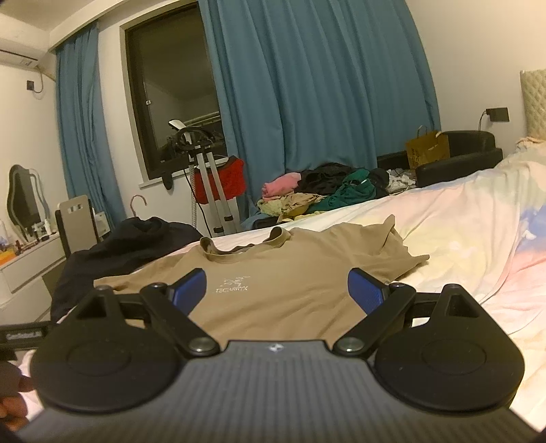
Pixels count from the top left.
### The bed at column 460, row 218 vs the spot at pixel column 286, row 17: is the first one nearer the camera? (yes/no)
yes

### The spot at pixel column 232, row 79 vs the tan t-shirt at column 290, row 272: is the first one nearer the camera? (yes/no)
no

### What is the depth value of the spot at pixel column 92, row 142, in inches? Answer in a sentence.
The spot at pixel column 92, row 142 is at a depth of 58.8 inches.

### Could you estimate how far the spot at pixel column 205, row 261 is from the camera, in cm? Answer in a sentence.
In this image, the depth of the spot at pixel column 205, row 261 is roughly 56.5 centimeters.

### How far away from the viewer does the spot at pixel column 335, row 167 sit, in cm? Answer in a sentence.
The spot at pixel column 335, row 167 lies at roughly 149.0 centimeters from the camera.

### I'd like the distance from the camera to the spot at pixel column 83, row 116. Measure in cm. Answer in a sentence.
The depth of the spot at pixel column 83, row 116 is 143.7 centimeters.

